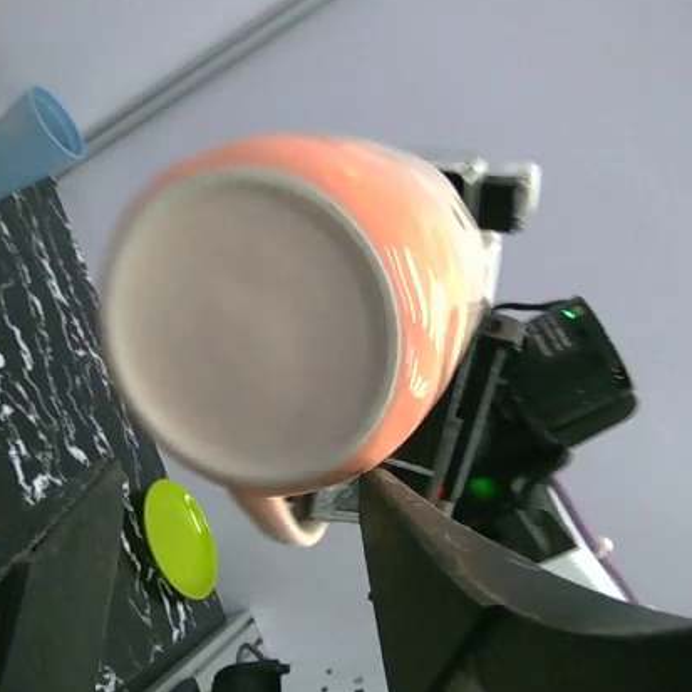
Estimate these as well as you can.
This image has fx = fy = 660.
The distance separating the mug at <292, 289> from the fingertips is 4.5 cm.
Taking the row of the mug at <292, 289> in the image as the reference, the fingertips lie below it.
